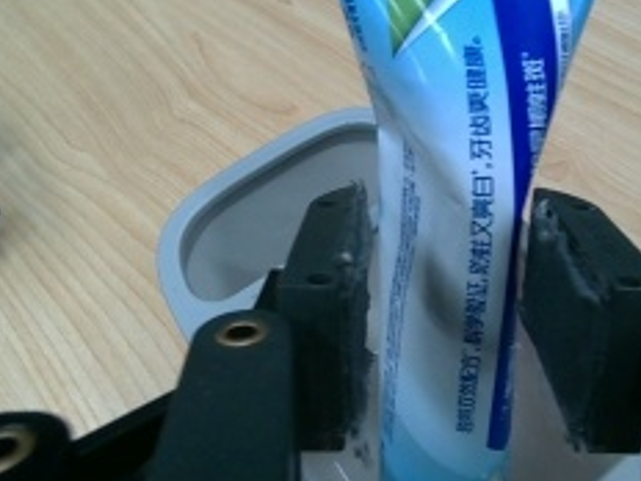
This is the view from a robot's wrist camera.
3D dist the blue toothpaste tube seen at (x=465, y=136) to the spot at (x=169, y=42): 32.8 cm.
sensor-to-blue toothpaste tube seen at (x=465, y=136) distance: 8.1 cm.
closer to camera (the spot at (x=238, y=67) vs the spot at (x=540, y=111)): The spot at (x=540, y=111).
